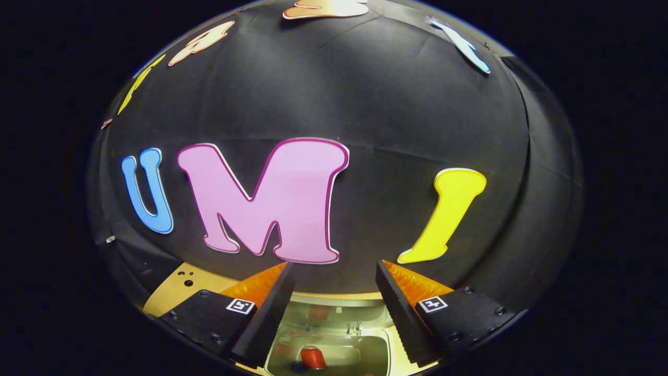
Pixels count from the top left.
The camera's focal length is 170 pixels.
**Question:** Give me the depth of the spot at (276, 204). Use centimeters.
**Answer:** 27.7 cm.

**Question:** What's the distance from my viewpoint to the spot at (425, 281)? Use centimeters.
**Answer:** 9.1 cm.

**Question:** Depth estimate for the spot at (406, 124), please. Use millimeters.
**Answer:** 226 mm.

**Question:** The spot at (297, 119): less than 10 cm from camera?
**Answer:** No.

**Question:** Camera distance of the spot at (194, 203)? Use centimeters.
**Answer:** 27.1 cm.

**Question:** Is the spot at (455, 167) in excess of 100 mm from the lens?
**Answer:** Yes.

